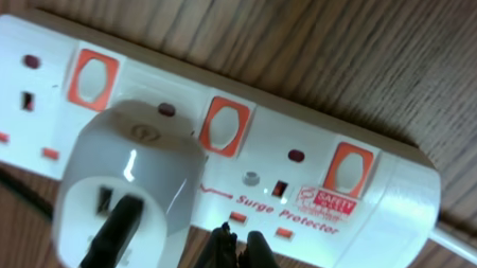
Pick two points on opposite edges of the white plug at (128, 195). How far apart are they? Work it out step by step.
Real span ≈ 4.5 cm
Edges: (62, 177), (191, 212)
Span in the image = √((191 − 62)² + (212 − 177)²) = 134 px
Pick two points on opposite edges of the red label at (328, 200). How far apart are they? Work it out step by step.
Real span ≈ 1.7 cm
Edges: (316, 196), (353, 208)
Span in the image = √((353 − 316)² + (208 − 196)²) = 39 px
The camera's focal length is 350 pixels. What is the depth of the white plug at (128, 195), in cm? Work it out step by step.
Distance = focal length × real span / span in the image = 350 × 4.5 / 134 = 11.8 cm
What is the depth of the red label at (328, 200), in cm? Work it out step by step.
Distance = focal length × real span / span in the image = 350 × 1.7 / 39 = 15.3 cm
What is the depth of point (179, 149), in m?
0.116
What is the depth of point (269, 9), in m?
0.140
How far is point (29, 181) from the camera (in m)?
0.187
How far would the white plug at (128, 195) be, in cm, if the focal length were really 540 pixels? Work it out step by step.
Distance = focal length × real span / span in the image = 540 × 4.5 / 134 = 18.1 cm
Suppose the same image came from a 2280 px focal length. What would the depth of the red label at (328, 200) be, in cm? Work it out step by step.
Distance = focal length × real span / span in the image = 2280 × 1.7 / 39 = 99.4 cm
